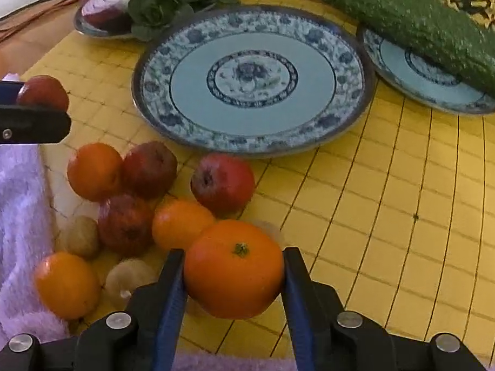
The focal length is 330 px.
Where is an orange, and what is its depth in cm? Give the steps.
Pixel: (234, 266)
Opposite edges: (196, 238), (271, 302)
Span in pixels = sqrt((271 - 196)^2 + (302 - 238)^2) = 99 px
Actual span: about 3.2 cm
Distance = focal length * actual span / span in pixels = 330 * 3.2 / 99 = 10.7 cm
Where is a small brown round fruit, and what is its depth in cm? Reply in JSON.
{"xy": [41, 90], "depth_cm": 14.8}
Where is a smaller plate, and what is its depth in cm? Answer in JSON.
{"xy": [417, 78], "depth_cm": 23.3}
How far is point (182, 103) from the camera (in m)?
0.228
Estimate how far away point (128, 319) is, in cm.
7.7
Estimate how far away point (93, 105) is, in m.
0.247
